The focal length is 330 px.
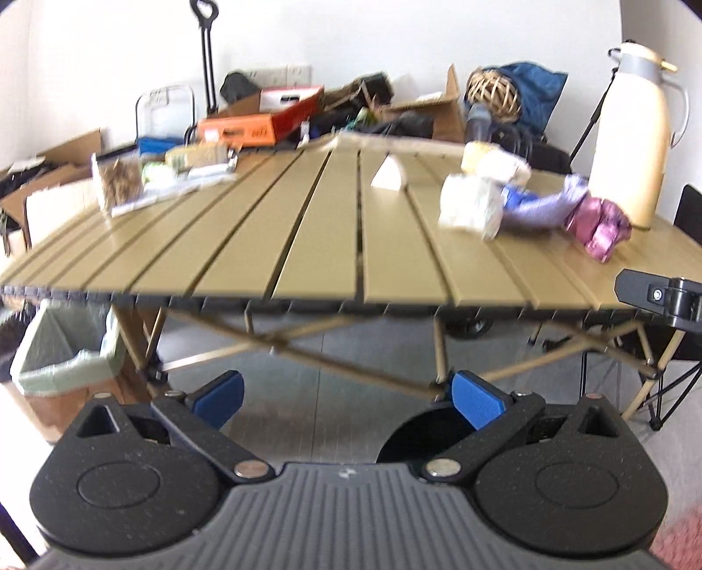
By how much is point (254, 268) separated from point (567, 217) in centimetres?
28.9

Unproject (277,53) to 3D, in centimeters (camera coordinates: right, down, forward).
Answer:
(-26.4, -88.6, 95.6)

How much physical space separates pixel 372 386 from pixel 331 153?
0.535 meters

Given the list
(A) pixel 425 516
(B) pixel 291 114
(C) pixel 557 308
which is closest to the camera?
(A) pixel 425 516

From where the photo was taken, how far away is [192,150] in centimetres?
54.3

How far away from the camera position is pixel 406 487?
0.176ft

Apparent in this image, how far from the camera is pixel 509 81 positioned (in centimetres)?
84.7

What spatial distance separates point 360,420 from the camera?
0.682m

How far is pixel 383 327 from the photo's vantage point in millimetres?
945

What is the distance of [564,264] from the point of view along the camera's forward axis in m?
0.250

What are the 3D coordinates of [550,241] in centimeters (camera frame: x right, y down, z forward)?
(20.9, -5.3, 29.1)

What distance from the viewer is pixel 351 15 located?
0.867 metres

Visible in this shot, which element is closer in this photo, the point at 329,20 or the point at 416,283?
the point at 416,283

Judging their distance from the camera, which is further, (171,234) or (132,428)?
(171,234)

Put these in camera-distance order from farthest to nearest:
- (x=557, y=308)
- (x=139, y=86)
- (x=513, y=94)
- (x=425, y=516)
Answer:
(x=139, y=86) → (x=513, y=94) → (x=557, y=308) → (x=425, y=516)

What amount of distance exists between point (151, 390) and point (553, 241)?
1.785ft

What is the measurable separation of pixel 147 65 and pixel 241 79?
1.604 ft

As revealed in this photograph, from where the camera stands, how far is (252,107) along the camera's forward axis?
35.01 inches

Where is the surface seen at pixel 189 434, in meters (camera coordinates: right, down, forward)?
(-0.039, 0.035, 0.068)

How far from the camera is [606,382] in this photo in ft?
2.351

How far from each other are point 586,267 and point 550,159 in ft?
2.485

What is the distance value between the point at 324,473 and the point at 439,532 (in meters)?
0.026

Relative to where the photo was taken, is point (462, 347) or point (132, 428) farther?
point (462, 347)
